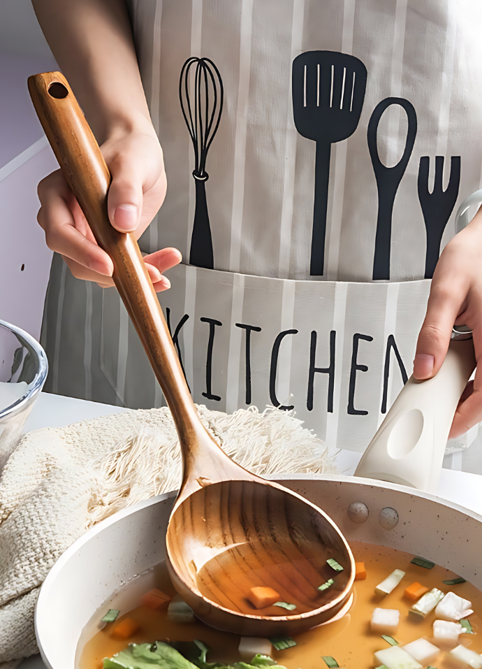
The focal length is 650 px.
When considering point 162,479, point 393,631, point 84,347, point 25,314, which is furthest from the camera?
point 25,314

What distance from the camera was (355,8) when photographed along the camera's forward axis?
76 cm

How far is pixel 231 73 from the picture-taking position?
80cm

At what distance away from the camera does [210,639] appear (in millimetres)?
383

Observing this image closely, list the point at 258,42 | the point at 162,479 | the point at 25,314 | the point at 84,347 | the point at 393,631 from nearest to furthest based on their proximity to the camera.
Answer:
the point at 393,631 < the point at 162,479 < the point at 258,42 < the point at 84,347 < the point at 25,314

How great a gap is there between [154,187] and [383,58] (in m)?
0.31

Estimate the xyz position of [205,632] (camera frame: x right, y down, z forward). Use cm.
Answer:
(-2, 18, 39)

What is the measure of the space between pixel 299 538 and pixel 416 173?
0.52 m

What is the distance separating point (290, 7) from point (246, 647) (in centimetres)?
69

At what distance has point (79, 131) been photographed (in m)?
0.49

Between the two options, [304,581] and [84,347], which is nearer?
[304,581]

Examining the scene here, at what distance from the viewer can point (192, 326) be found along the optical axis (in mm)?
878

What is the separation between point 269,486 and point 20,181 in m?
1.41

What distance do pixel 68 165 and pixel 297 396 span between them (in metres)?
0.48

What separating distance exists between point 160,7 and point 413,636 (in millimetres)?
759

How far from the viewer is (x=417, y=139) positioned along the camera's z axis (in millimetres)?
796

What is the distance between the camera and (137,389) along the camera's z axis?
95 centimetres

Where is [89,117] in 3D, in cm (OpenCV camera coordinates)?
(-19, -26, 79)

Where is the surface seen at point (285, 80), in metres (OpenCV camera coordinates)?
(0.05, -0.30, 0.78)

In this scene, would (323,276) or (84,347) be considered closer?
(323,276)

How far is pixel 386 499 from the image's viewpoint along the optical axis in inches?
18.1

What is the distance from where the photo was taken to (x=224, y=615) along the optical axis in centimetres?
38
